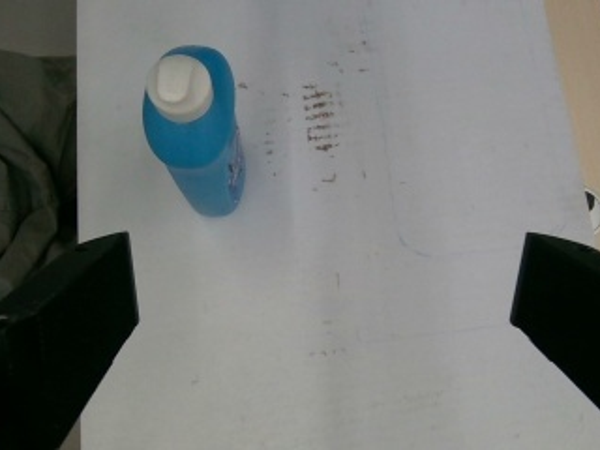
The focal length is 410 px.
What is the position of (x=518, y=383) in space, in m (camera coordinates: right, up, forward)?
(0.205, -0.149, 0.387)

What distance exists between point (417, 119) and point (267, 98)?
15.5 centimetres

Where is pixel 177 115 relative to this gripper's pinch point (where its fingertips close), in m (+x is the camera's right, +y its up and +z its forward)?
(-0.069, 0.064, 0.097)

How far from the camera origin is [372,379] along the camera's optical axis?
1.231 feet

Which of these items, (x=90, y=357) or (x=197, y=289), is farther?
(x=197, y=289)

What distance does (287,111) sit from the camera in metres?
0.410

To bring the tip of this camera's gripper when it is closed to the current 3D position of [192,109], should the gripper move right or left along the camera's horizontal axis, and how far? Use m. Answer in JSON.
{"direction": "left", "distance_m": 0.061}

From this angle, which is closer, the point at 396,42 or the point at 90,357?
the point at 90,357

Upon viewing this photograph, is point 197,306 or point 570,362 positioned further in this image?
point 197,306

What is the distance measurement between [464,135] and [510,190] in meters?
0.072

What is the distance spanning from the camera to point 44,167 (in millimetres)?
488

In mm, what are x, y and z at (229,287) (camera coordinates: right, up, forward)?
(-65, -58, 377)

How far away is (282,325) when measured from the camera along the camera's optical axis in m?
0.376

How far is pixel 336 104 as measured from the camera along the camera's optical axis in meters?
0.416

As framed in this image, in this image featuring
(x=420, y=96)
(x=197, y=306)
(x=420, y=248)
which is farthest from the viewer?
(x=420, y=96)

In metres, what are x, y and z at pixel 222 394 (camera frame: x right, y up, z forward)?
(-0.070, -0.152, 0.361)

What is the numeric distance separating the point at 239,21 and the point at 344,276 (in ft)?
0.928

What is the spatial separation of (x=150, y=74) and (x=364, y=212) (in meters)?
0.247

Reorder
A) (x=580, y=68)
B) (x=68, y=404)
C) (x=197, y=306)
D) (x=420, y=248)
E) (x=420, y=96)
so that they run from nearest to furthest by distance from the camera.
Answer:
1. (x=68, y=404)
2. (x=197, y=306)
3. (x=420, y=248)
4. (x=420, y=96)
5. (x=580, y=68)

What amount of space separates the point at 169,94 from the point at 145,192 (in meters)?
0.206

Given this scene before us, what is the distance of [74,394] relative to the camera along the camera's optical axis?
2.73 inches

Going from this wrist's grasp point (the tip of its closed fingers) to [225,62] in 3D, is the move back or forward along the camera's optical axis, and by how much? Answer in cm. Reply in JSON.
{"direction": "forward", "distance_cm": 13.4}

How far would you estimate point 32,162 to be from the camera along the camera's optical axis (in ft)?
1.582

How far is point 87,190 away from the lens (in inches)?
14.92

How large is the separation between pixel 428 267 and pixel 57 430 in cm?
37.0

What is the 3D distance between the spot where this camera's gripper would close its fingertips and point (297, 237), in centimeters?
27.8

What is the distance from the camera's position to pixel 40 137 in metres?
0.480
